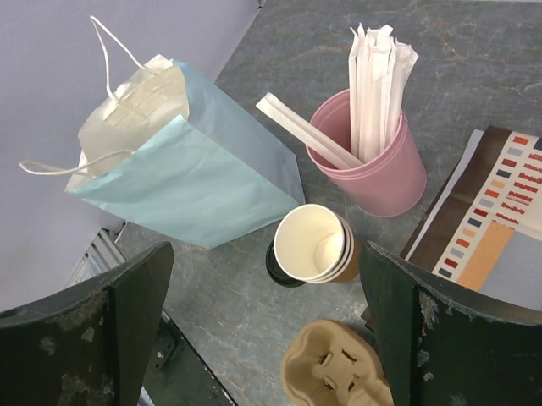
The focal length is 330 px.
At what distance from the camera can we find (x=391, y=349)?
111 millimetres

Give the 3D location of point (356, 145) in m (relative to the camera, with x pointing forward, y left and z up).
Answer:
(0.409, -0.107, 0.071)

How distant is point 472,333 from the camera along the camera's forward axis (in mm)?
67

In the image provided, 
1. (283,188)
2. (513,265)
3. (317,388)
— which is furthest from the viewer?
(283,188)

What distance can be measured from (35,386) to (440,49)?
1.962ft

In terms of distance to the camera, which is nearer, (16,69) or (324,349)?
(324,349)

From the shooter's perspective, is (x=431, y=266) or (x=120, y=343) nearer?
(x=120, y=343)

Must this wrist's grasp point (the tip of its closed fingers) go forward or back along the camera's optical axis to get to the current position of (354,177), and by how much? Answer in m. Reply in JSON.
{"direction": "forward", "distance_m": 0.201}

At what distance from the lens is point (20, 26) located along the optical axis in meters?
0.569

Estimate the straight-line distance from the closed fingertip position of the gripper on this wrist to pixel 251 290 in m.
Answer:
0.406

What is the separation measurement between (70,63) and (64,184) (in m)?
0.257

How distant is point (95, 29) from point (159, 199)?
43.4 cm

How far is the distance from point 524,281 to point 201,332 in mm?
463

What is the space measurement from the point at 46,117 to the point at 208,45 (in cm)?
40.3

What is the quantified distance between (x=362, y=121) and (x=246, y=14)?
643mm

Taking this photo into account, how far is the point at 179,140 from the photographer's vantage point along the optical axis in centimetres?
34.8

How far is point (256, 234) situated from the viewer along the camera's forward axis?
1.864 feet

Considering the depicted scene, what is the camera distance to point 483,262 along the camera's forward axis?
379 millimetres

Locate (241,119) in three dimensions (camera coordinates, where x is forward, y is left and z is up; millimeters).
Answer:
(427, 36, 108)

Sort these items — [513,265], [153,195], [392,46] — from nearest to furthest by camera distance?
[392,46] < [513,265] < [153,195]

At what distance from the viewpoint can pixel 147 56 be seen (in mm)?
731

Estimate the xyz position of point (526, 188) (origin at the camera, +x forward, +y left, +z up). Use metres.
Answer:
(0.380, -0.298, 0.018)

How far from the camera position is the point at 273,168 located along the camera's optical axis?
0.474 metres

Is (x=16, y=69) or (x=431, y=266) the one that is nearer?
(x=431, y=266)

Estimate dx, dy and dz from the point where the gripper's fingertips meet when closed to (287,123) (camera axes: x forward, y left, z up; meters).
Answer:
(0.206, -0.021, 0.106)

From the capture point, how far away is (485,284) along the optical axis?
1.214ft

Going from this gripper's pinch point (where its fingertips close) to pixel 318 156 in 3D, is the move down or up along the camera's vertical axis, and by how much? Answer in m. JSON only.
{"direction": "up", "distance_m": 0.074}
